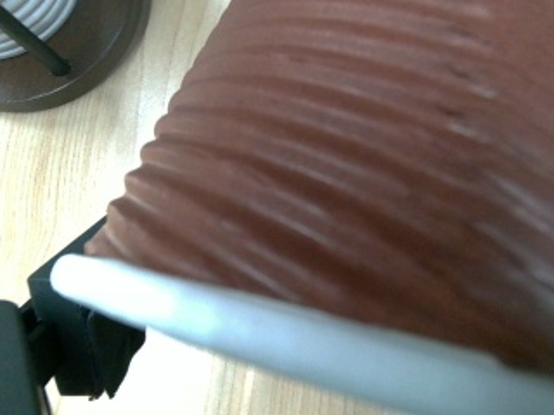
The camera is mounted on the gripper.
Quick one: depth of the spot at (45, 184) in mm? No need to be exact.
Roughly 169mm.
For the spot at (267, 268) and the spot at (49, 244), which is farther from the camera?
The spot at (49, 244) is further away.
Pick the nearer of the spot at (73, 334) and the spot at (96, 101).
The spot at (73, 334) is nearer the lens.
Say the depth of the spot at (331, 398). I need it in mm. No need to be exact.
157mm from the camera.
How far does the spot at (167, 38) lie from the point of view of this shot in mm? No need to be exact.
Its depth is about 176mm.
